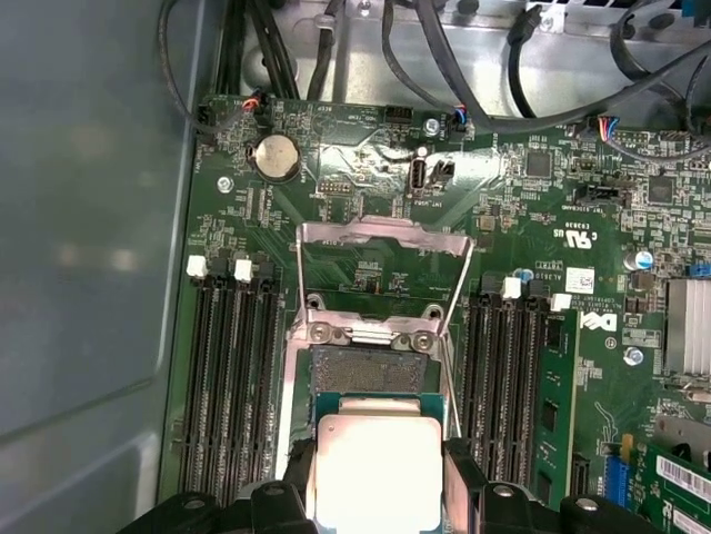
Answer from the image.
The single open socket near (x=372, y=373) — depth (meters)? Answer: 0.198 meters.
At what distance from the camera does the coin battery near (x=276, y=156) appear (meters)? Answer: 0.202 meters.
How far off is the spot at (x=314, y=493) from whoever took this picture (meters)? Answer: 0.142 meters.
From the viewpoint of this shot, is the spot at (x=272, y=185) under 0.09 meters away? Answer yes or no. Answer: No.
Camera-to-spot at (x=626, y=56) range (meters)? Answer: 0.196 meters.
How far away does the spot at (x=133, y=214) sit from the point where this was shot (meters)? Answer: 0.164 meters.
